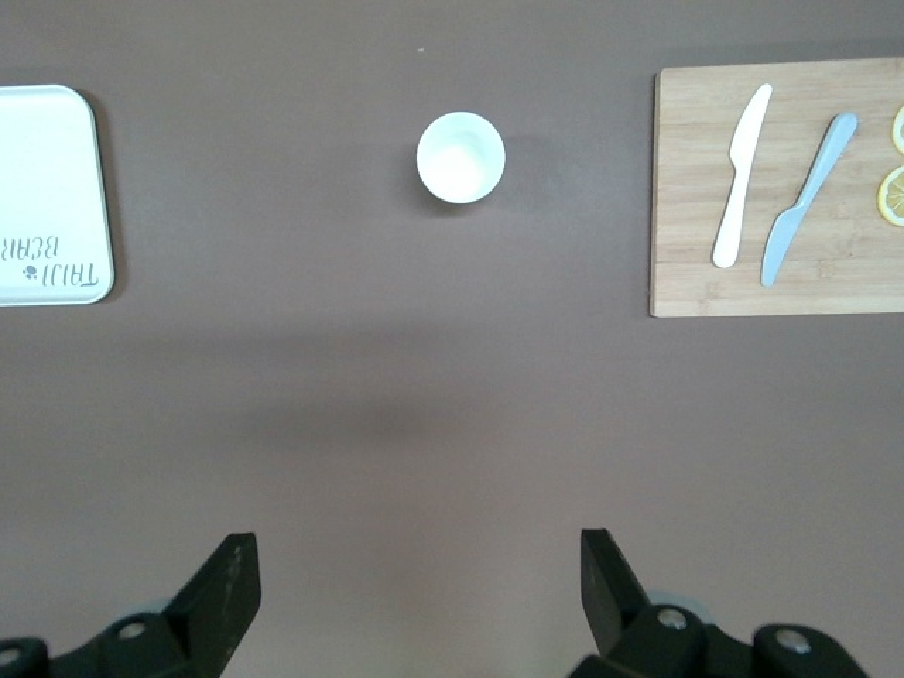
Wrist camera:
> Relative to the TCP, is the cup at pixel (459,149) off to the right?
yep
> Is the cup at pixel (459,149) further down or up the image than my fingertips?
up
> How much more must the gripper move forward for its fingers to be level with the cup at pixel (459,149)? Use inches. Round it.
approx. 13 inches
